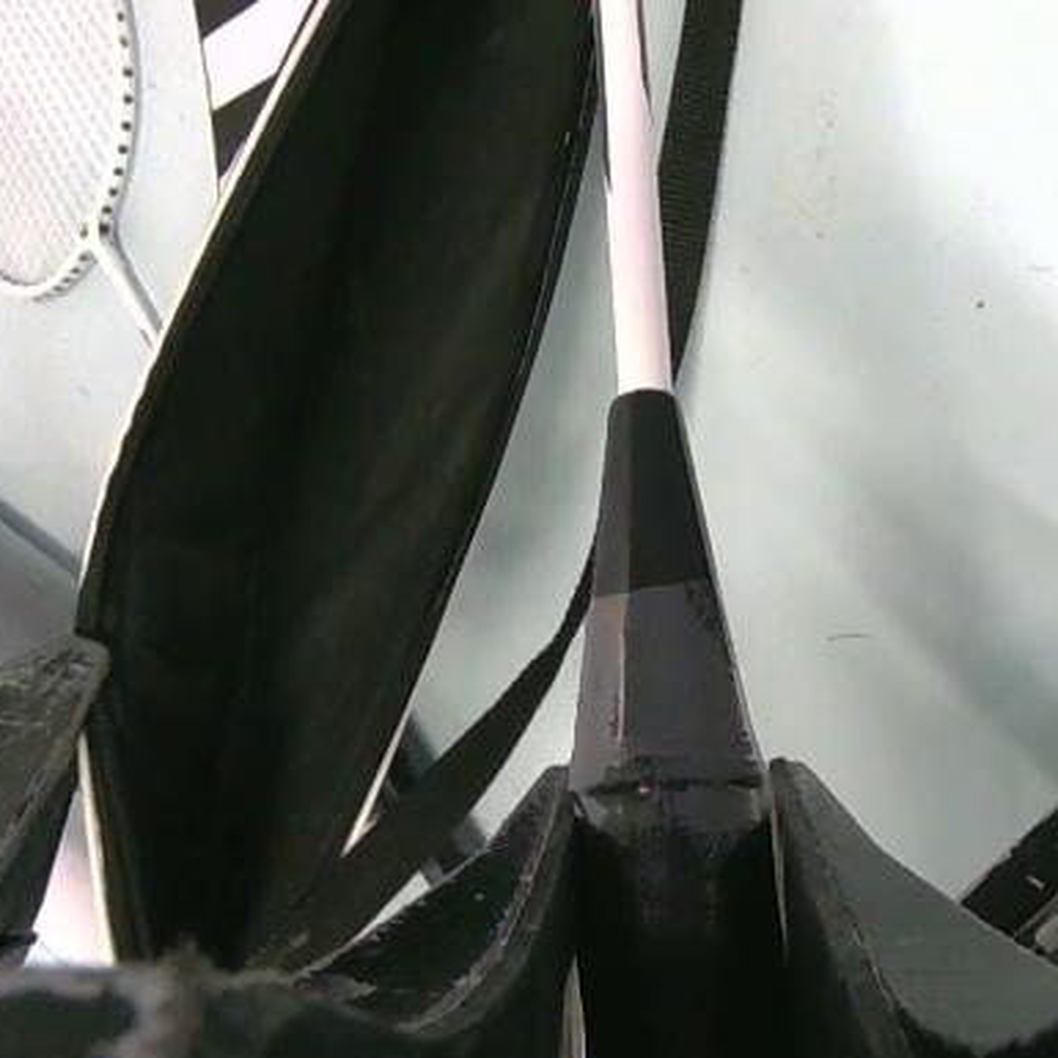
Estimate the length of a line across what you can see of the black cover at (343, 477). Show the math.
Actual size ≈ 10.8 cm
Endpoints: (141, 402), (473, 526)
Apparent size = √((473 - 141)² + (526 - 402)²) = 354 px
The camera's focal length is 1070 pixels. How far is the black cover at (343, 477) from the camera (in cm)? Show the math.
Distance = focal length × actual size / apparent size = 1070 × 10.8 / 354 = 32.6 cm
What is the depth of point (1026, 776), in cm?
32.3
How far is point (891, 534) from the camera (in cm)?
33.3
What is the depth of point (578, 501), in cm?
38.5
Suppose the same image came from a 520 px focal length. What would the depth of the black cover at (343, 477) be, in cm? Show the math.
Distance = focal length × actual size / apparent size = 520 × 10.8 / 354 = 15.9 cm
